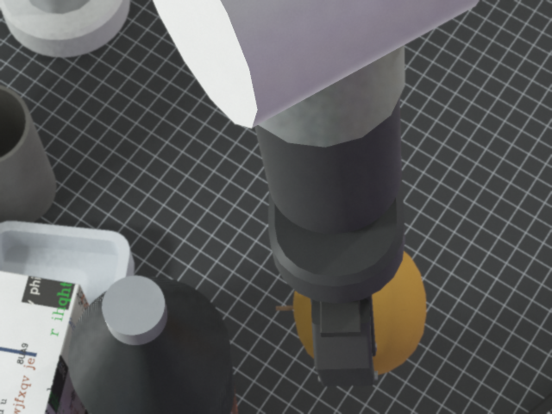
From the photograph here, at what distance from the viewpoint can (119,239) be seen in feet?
2.79

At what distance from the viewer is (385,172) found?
1.502 ft

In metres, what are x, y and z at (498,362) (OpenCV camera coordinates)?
(0.168, 0.118, 0.846)

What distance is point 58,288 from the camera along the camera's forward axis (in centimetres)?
67.9

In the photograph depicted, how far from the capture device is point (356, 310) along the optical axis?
494 mm

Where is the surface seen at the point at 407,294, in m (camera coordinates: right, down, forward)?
(0.070, 0.046, 0.594)

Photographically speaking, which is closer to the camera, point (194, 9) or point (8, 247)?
point (194, 9)

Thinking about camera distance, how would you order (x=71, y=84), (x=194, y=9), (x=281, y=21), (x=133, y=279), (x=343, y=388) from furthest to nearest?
(x=71, y=84), (x=343, y=388), (x=133, y=279), (x=194, y=9), (x=281, y=21)

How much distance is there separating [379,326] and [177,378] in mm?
109

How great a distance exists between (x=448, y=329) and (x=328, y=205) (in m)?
0.42

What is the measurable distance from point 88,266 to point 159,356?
32.9cm

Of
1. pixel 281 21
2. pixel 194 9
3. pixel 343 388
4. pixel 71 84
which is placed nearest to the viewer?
pixel 281 21

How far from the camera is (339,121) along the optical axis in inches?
15.87

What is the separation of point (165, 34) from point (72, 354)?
430 millimetres

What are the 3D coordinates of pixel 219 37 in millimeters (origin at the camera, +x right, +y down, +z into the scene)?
(-17, -52, 342)

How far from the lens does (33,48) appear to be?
3.112 feet

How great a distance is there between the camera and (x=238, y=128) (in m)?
0.93

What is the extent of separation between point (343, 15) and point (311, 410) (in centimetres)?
53.5

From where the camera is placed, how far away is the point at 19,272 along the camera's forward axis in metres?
0.87

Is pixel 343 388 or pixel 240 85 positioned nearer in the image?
pixel 240 85

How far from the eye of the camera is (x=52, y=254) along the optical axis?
87.7cm

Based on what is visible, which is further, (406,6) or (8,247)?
(8,247)

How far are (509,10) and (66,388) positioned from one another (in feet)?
1.71
